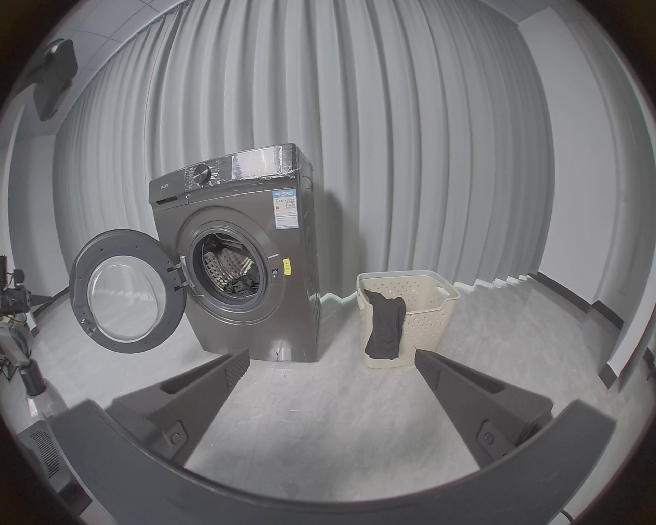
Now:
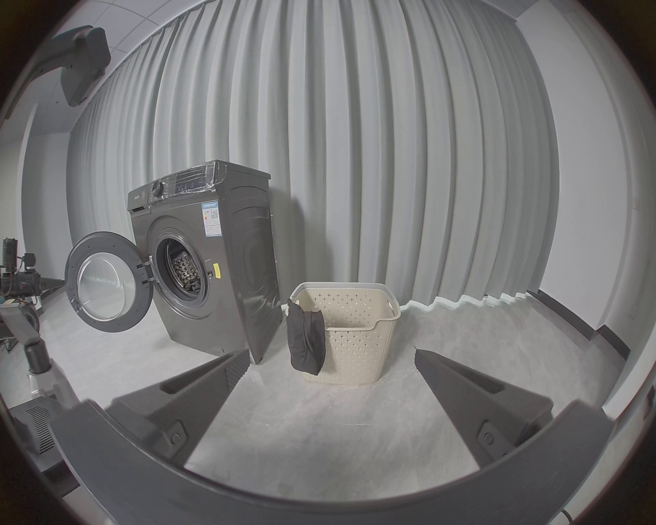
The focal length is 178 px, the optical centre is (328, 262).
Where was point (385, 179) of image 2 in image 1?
[416, 175]
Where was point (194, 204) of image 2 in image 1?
[261, 192]
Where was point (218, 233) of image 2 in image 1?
[294, 224]
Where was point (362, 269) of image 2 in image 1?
[392, 260]
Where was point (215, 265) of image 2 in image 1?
[286, 260]
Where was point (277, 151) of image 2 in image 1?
[312, 143]
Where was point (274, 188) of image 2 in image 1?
[314, 181]
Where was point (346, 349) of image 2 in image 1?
[416, 330]
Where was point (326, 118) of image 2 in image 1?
[359, 113]
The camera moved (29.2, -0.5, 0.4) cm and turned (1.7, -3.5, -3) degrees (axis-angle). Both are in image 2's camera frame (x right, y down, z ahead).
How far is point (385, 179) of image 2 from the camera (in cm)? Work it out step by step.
In image 1: (416, 175)
Lens distortion: too large to triangulate
Depth ~ 90.8 cm
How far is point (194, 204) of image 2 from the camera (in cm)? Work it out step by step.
In image 1: (261, 192)
Lens distortion: too large to triangulate
Depth ~ 48.6 cm
